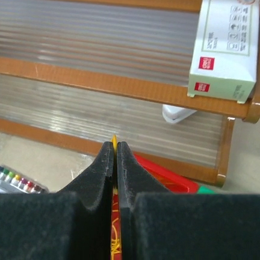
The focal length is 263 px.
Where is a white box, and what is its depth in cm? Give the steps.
Pixel: (225, 43)
Opposite edges: (195, 41), (257, 49)
Apparent size = √((257 - 195)² + (49 - 41)²) = 63 px
Actual size ≈ 5.5 cm
Depth = focal length · actual size / apparent size = 263 · 5.5 / 63 = 23.0 cm
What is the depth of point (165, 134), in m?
0.411
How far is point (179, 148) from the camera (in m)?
0.398
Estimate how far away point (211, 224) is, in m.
0.032
